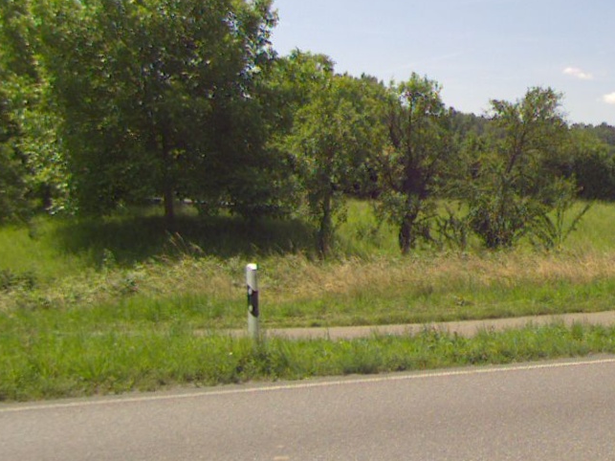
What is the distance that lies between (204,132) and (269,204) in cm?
287

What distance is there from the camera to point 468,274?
16.7 meters

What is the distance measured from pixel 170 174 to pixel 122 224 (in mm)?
1986

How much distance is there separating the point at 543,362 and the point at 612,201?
34.5 metres

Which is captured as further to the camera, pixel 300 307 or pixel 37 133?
pixel 37 133

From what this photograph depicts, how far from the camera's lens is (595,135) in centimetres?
5052

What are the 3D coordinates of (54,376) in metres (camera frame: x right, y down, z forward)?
(-2.07, 1.17, 8.40)

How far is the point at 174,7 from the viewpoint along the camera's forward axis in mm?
27184

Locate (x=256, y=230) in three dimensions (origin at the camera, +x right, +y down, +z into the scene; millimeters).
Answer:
(-1423, 16, 28721)

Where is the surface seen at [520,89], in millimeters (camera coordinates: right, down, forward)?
(6411, -4088, 27707)

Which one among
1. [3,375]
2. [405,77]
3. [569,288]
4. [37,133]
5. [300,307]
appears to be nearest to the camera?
[3,375]

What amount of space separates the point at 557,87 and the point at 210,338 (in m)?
20.8

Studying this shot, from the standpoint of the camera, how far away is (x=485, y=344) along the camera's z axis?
9.91 m

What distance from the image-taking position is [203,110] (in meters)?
27.7

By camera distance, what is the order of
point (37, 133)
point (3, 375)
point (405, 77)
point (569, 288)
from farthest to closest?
point (37, 133)
point (405, 77)
point (569, 288)
point (3, 375)

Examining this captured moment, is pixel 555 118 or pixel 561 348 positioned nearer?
pixel 561 348

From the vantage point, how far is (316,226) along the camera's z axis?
25.3 meters

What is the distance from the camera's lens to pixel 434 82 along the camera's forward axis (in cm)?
2603

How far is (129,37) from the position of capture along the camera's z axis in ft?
84.5

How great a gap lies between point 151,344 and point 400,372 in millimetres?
2388

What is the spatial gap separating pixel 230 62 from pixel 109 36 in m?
3.41

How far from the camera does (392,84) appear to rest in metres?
27.3
